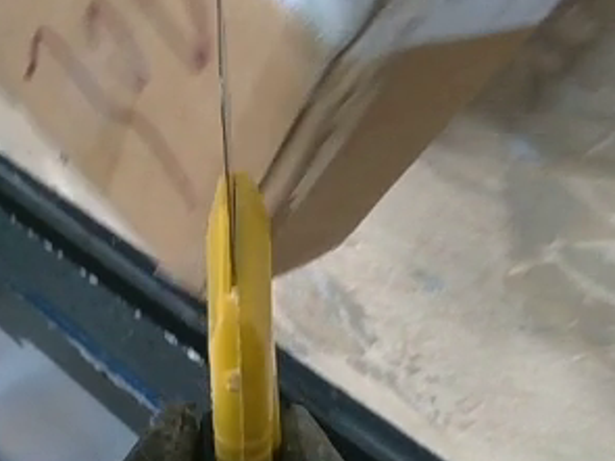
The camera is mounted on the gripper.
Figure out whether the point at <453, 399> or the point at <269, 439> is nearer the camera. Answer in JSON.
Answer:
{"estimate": "point at <269, 439>"}
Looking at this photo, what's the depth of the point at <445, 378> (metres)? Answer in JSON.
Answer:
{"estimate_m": 0.239}
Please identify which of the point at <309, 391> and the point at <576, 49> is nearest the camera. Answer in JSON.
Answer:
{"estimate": "point at <576, 49>"}
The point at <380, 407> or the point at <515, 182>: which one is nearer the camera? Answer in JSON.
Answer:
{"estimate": "point at <515, 182>"}
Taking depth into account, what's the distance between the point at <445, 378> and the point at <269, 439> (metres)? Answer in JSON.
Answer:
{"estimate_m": 0.135}
